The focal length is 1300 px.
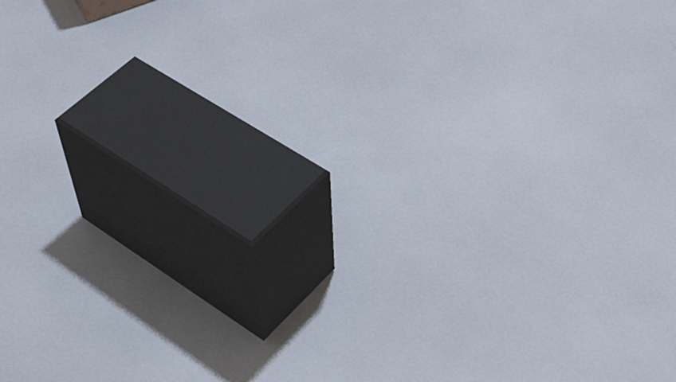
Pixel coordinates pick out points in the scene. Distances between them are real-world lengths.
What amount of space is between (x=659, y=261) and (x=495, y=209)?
0.045m

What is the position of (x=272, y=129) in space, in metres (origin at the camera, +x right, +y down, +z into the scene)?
(-0.019, -0.018, 0.367)

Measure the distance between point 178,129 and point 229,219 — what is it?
31 mm

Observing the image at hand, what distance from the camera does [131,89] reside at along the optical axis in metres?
0.323

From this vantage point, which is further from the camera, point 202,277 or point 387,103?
point 387,103

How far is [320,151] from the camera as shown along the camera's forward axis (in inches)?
14.23

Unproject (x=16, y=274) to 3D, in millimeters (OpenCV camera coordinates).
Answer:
(-84, 22, 337)

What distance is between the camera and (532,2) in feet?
1.307

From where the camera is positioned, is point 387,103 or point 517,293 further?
point 387,103

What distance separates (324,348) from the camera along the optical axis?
0.320 m

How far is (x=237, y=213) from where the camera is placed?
296 millimetres

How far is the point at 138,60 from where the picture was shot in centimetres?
32.9

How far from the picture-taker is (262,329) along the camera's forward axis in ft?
1.039

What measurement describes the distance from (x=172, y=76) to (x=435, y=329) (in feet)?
0.382

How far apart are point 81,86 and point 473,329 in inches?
5.49

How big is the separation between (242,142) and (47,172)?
0.249 feet

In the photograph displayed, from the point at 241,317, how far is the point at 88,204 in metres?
0.053

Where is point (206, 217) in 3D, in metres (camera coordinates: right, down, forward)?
(-0.030, 0.006, 0.297)

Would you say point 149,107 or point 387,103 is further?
point 387,103

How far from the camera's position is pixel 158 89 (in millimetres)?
323

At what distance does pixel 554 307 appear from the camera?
0.326 metres
